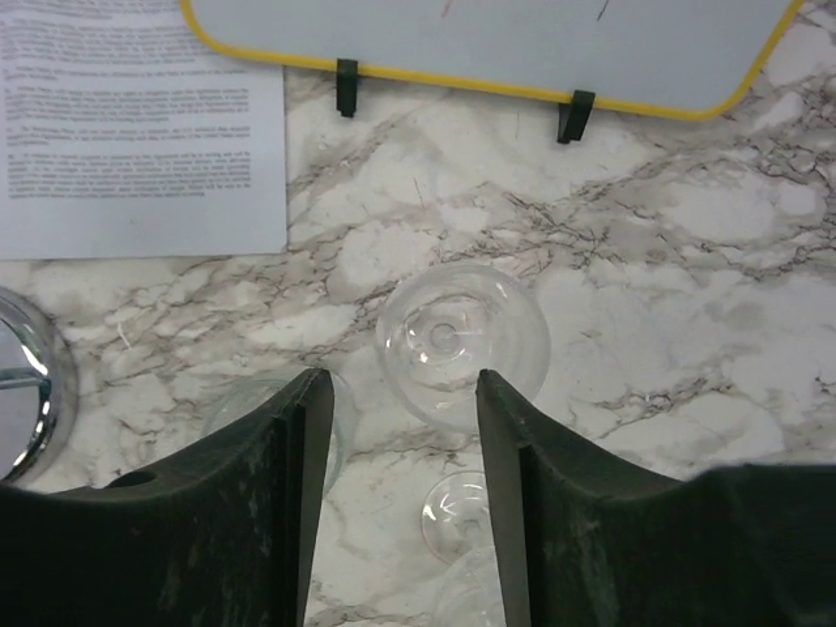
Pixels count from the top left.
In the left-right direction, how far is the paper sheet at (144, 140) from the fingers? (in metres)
0.181 left
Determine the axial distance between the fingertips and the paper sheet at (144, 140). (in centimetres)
23.3
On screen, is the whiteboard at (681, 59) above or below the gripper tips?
above
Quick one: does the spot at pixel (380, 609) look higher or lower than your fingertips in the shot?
lower
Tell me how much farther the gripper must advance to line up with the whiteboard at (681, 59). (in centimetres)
23.1
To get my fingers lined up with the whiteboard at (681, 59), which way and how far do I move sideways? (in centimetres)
16.2 right
